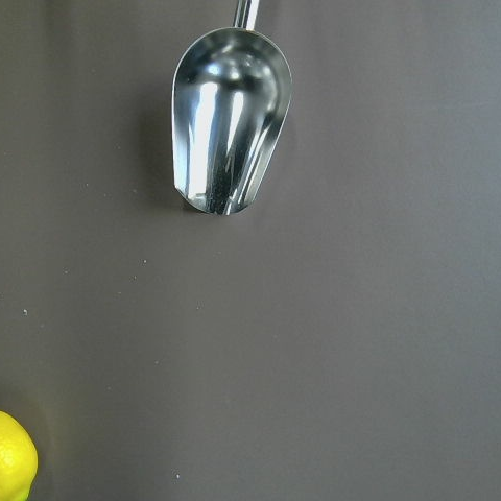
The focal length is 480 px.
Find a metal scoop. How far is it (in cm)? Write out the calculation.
Position in the image: (232, 80)
Opposite edges: (232, 27), (232, 212)
Apparent span = 212 - 27 = 185 px
Actual span: about 14.8 cm
Depth = focal length * actual span / apparent span = 480 * 14.8 / 185 = 38.4 cm
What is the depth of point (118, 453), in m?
0.403
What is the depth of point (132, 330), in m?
0.413
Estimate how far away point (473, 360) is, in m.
0.394
